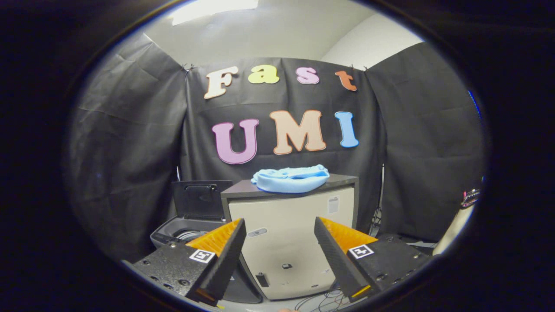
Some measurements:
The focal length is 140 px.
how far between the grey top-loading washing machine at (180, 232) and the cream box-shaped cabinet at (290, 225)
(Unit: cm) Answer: 65.0
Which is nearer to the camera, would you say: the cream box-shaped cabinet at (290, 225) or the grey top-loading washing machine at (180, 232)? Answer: cream box-shaped cabinet
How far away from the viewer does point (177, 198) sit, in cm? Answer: 56.4
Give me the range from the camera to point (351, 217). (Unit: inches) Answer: 14.7
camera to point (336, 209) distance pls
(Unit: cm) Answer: 36.5
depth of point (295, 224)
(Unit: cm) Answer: 34.9
